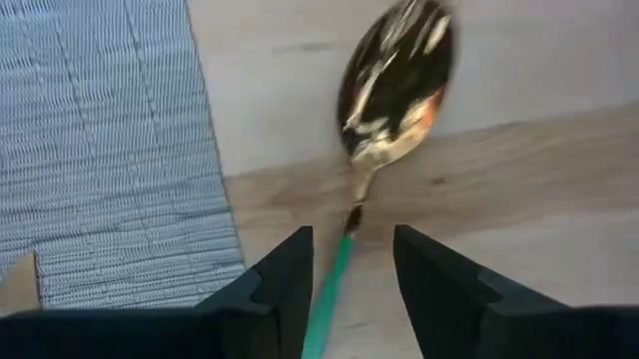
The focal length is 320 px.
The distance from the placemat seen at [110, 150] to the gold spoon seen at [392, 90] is 10 cm.
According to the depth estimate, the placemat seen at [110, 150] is 12 cm from the camera.
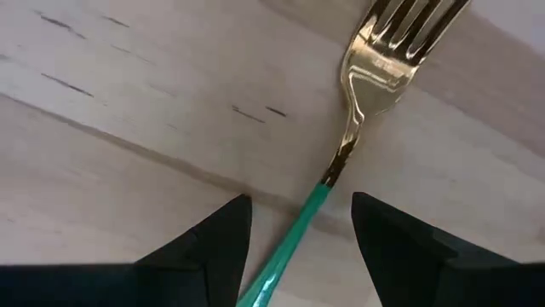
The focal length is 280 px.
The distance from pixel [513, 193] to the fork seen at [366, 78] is 8 cm.
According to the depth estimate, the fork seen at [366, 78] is 9 cm from the camera.
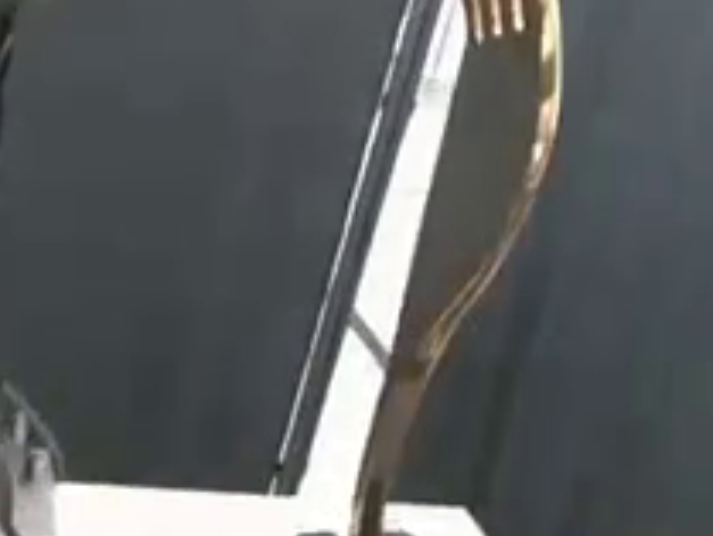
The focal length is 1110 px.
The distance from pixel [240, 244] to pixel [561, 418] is 60 cm.
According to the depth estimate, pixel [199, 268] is 144 cm from the camera.
